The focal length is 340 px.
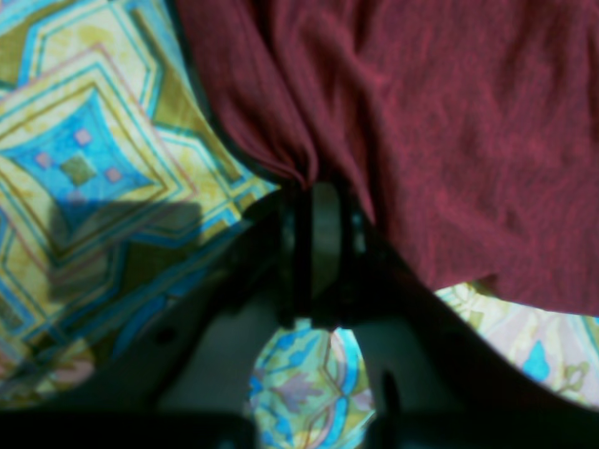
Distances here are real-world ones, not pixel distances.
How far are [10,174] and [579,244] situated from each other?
0.686 ft

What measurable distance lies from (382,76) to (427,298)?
0.08 meters

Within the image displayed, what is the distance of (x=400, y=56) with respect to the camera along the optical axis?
0.12 meters

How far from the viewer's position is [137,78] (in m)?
0.11

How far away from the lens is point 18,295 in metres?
0.11

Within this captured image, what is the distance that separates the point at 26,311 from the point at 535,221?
7.18 inches

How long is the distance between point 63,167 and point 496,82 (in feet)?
0.49

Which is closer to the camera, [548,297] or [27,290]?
[27,290]

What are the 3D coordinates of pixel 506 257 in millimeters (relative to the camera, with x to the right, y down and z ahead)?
(82, 13, 128)

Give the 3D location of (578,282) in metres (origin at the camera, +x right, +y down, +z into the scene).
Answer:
(0.124, 0.026, 0.142)

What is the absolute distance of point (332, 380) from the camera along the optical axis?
0.418ft

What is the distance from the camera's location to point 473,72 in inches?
4.81

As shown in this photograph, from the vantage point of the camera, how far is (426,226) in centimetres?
11.8

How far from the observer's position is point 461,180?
122 millimetres

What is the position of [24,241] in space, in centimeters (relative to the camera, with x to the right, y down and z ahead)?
(-8.3, 0.5, 10.7)

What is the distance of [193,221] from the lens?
0.11 meters

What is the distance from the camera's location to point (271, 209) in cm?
11.4

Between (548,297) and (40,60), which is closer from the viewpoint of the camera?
(40,60)

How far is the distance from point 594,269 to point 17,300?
22.0cm

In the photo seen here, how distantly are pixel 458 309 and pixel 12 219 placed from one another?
15.9 centimetres

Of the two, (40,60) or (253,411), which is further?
(253,411)
